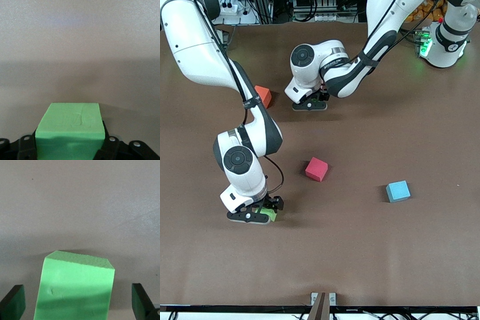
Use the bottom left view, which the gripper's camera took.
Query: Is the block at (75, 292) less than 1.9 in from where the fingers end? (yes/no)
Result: Yes.
